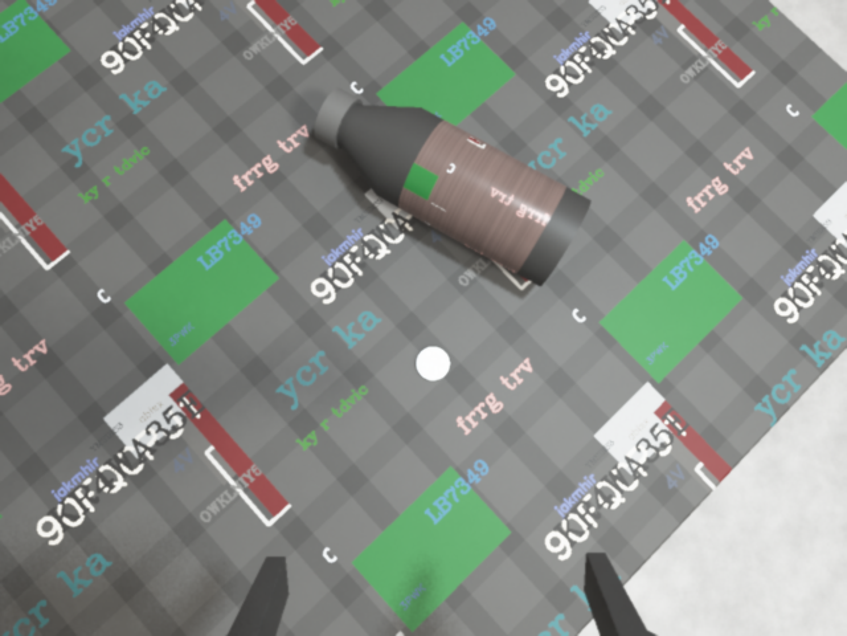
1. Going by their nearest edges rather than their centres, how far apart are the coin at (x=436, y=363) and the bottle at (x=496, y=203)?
Approximately 58 mm.
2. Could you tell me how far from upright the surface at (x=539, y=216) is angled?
Approximately 81°.
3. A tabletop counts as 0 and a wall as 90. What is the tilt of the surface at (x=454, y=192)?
Approximately 31°.
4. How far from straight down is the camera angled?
Approximately 10°.
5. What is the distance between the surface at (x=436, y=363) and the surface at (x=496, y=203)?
Approximately 96 mm.
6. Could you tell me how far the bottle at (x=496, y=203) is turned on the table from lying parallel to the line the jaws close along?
Approximately 30°.
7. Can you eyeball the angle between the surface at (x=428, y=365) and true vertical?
Approximately 90°.
